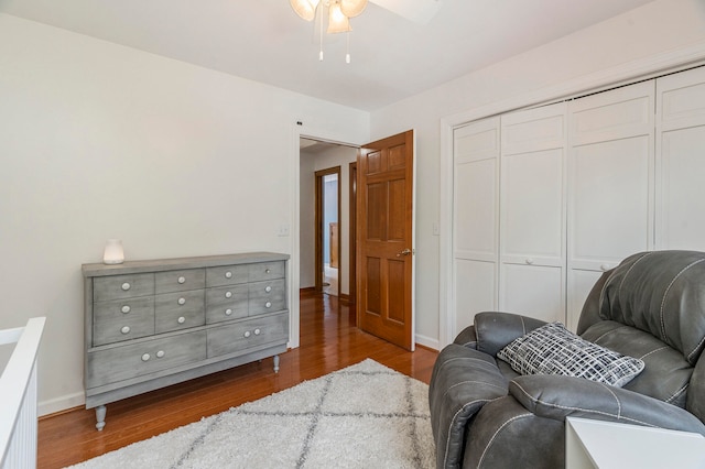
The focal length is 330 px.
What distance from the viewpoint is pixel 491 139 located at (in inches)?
109

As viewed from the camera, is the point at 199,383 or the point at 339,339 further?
the point at 339,339

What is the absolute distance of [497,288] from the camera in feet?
9.03

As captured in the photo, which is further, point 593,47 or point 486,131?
point 486,131

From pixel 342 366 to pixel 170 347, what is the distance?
1.32m

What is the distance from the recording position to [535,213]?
2.51 m

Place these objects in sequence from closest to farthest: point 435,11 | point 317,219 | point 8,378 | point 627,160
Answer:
point 8,378, point 435,11, point 627,160, point 317,219

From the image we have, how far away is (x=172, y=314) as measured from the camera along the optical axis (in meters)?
2.20

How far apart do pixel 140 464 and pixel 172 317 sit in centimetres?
83

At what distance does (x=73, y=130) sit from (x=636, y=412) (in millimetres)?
3199

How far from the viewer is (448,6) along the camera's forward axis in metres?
1.92

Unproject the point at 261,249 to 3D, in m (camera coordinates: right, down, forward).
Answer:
(-0.84, 0.14, 3.04)

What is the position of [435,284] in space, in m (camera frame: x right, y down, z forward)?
(0.81, 0.49, 3.20)

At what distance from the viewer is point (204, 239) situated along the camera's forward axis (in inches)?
107

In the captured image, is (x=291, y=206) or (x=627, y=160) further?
(x=291, y=206)

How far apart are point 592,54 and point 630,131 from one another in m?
0.58

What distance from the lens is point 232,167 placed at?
287cm

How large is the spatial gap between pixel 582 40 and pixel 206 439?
3.40m

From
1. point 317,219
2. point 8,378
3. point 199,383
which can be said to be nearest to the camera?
point 8,378

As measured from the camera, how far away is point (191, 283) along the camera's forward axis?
2291mm

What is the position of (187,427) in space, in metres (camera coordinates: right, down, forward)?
(-0.96, 1.13, 1.92)

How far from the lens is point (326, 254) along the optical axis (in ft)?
23.6

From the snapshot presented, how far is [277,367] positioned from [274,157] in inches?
73.1
